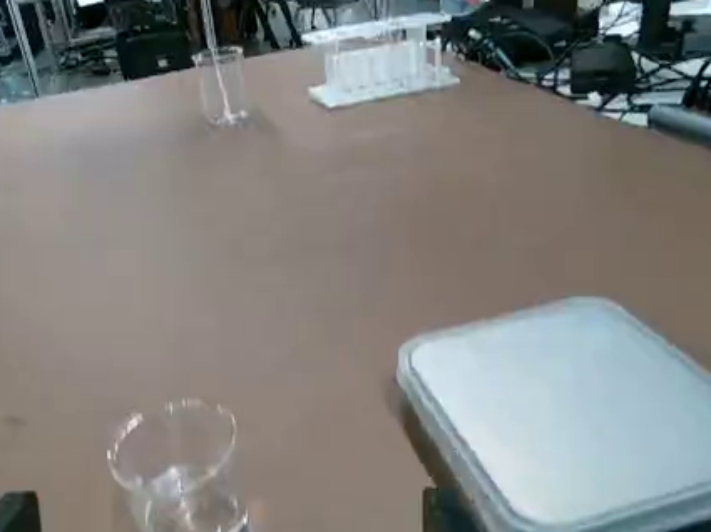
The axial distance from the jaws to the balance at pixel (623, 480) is 11.8cm.
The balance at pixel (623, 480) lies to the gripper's right.
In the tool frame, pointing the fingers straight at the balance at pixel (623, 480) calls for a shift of 16.0cm right and 5.3cm down.
